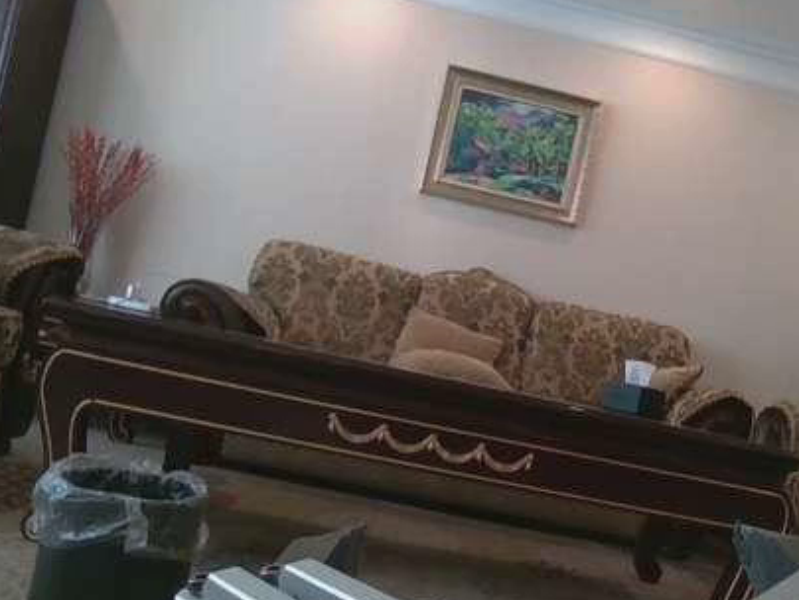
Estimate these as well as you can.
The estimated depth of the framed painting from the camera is 3.9 m.
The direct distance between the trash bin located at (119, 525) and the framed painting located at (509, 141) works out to 3.2 m.
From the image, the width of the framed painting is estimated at 0.8 m.
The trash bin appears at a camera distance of 1.1 m.
